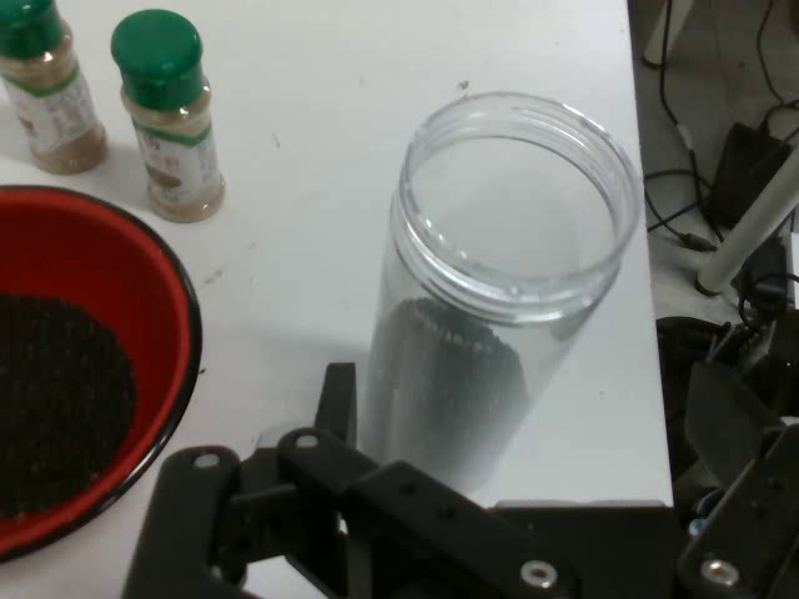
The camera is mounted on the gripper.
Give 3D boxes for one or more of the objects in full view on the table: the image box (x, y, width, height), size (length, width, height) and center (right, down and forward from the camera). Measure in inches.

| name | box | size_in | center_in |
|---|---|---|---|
| clear plastic jar | [358, 94, 284, 398] | [2.4, 2.3, 7.0] | [0.9, 0.7, 10.5] |
| green-capped spice bottle | [111, 10, 114, 212] | [1.3, 1.3, 4.1] | [-4.0, -3.1, 13.9] |
| clear plastic jar | [121, 80, 104, 142] | [1.4, 0.9, 2.9] | [-4.0, -2.5, 14.2] |

